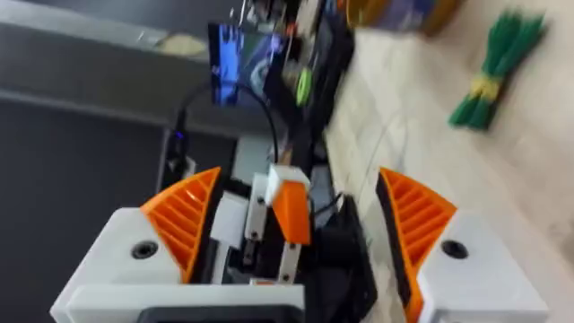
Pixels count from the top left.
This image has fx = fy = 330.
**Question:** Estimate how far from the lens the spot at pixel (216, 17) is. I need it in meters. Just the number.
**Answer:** 2.802

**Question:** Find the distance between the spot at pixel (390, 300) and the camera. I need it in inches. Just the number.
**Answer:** 16.6

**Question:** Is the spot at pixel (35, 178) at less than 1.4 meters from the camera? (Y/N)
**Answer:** N

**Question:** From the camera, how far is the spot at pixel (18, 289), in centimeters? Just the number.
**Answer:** 199.1

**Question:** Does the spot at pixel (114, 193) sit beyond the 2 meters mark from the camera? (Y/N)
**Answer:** Y

